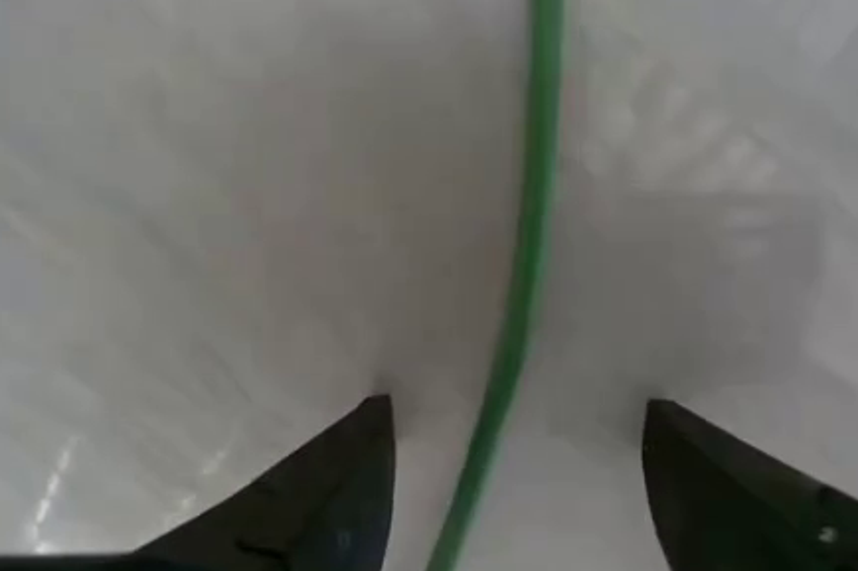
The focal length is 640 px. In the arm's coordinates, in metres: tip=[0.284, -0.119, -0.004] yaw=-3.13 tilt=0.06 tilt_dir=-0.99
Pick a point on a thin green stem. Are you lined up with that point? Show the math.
Thin green stem: pixel (503, 360)
Going straight down, the gripper lands at: (522, 425)
Error right in the picture ≈ -0.004 m
Error up in the picture ≈ 0.012 m
Picture right, in the arm's axes = (cos(yaw), sin(yaw)) = (cos(-3.13), sin(-3.13)) = (-1.000, -0.012)
Picture up, in the arm's axes = (-sin(yaw), cos(yaw)) = (0.012, -1.000)
Move = error right × picture right + error up × picture up = -0.004 × (-1.000, -0.012) + 0.012 × (0.012, -1.000) = (0.004, -0.012) m
Goal = tip + move = (0.284, -0.119) + (0.004, -0.012) = (0.288, -0.131) m
Length of the move = √(0.004² + (-0.012)²) = 0.013 m
Lined up (within 0.02 m)? 0.013 < 0.02, so yes
